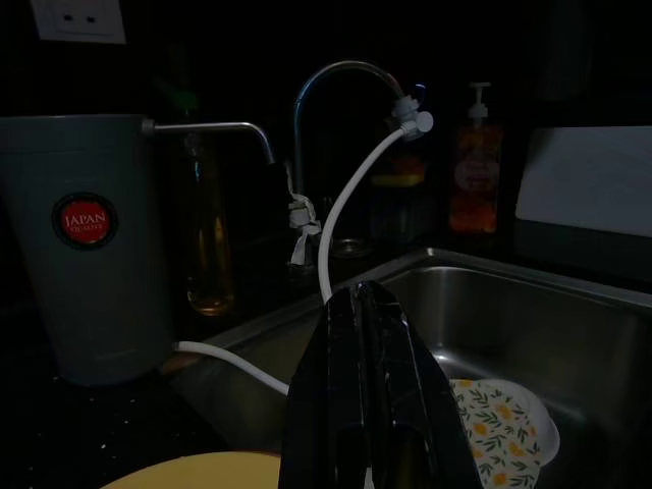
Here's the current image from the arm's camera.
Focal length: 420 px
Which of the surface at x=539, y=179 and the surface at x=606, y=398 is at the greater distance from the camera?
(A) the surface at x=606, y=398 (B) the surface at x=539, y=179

B

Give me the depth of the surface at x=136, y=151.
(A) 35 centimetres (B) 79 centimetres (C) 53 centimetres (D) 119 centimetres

A

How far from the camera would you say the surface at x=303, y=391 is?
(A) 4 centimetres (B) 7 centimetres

B

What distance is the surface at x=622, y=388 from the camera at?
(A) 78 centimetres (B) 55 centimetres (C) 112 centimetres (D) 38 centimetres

B

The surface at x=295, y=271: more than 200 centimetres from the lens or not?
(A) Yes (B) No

B

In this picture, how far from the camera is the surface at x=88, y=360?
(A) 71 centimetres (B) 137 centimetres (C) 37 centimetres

C

